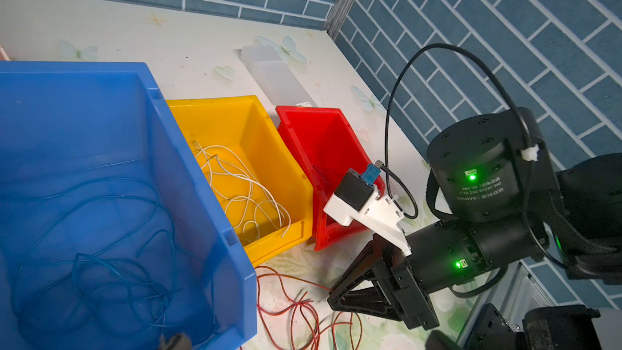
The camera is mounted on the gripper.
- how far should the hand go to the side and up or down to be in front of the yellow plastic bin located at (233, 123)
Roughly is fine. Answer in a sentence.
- Shift 0.09 m left and 0.03 m up.
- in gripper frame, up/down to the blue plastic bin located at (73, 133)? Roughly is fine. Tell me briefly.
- Around 0.04 m up, I think.
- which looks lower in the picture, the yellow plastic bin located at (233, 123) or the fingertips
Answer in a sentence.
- The fingertips are lower in the picture.
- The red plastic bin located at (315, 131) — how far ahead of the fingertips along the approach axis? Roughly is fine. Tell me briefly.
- 0.33 m forward.
